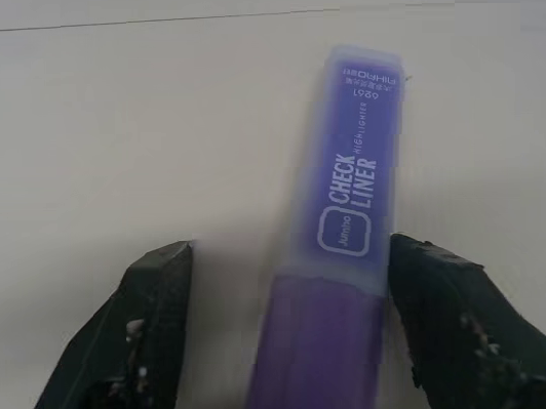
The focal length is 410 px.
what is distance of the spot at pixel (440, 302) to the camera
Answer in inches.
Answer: 3 inches
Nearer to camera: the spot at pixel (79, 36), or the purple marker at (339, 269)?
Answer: the purple marker at (339, 269)
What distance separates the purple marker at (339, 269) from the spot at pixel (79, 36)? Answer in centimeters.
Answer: 13 centimeters
